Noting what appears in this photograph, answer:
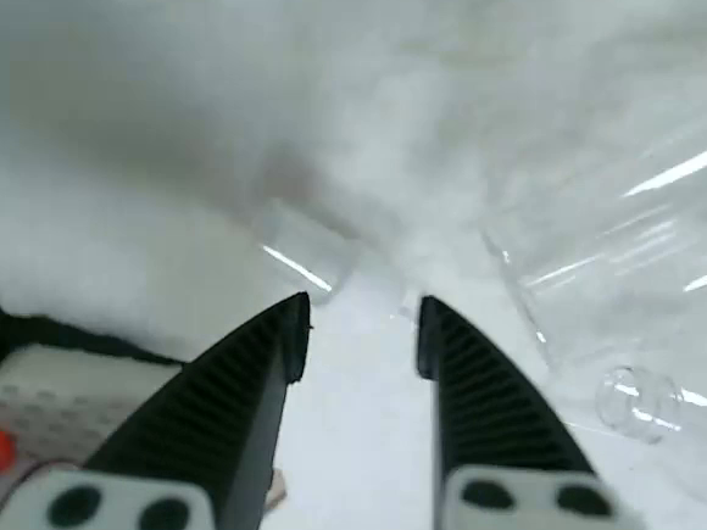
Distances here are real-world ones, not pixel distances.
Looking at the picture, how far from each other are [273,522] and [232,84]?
0.522ft

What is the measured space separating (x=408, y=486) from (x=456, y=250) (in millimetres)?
94

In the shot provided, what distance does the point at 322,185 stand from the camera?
0.15m

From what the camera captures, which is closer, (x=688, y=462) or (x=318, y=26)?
(x=318, y=26)

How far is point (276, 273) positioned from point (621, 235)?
99mm

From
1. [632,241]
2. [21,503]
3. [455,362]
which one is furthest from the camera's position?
[632,241]

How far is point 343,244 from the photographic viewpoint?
15.8 cm

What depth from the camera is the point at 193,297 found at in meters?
0.17

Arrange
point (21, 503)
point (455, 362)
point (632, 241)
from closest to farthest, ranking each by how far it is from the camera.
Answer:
1. point (21, 503)
2. point (455, 362)
3. point (632, 241)

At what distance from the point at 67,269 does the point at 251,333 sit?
0.08 metres

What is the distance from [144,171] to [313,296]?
0.195ft

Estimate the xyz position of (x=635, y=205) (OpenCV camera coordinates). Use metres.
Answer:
(0.077, -0.016, 0.150)

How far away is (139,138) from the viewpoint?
0.15 m

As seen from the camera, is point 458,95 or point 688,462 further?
point 688,462

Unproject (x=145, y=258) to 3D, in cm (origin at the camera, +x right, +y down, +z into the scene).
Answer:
(-6.1, -0.2, 16.2)

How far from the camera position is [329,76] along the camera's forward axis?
0.14 m

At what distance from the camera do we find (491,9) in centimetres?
13.0

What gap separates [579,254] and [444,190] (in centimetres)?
4.4

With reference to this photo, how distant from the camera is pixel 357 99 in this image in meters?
0.14

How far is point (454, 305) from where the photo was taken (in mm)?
166

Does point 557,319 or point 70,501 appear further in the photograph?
point 557,319

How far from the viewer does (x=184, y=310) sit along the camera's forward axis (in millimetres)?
169

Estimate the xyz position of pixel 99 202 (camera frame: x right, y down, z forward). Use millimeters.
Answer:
(-71, -18, 155)
